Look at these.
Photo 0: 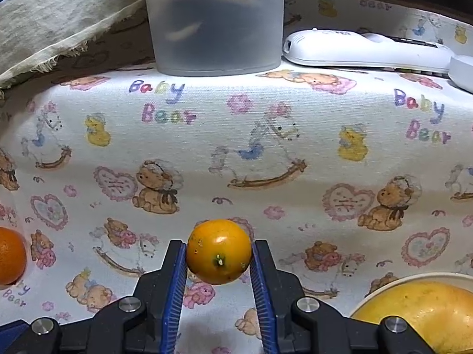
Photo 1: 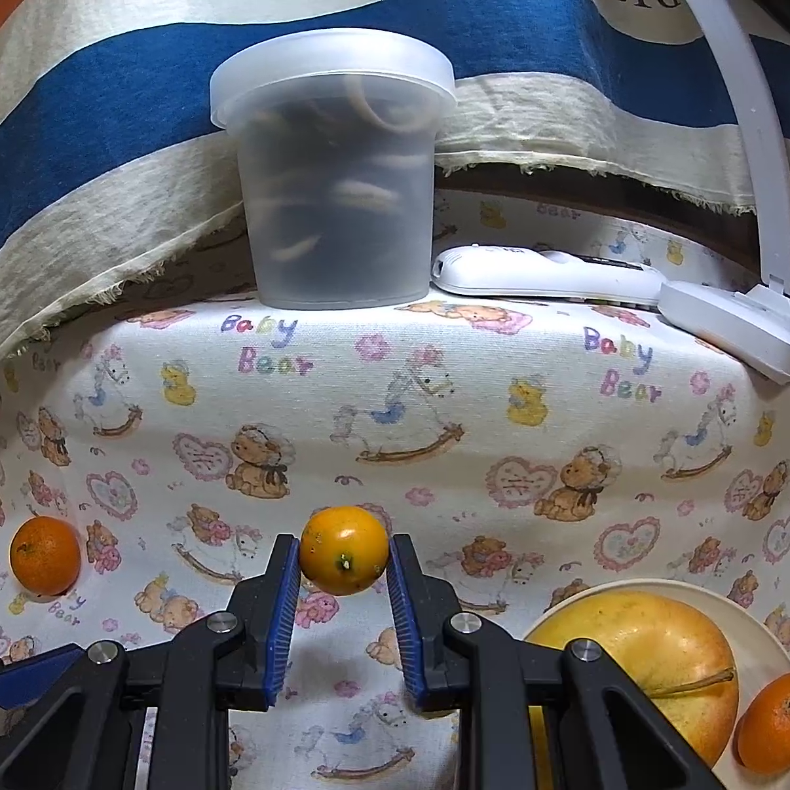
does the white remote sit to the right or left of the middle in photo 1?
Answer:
right
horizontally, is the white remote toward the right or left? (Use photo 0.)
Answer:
right
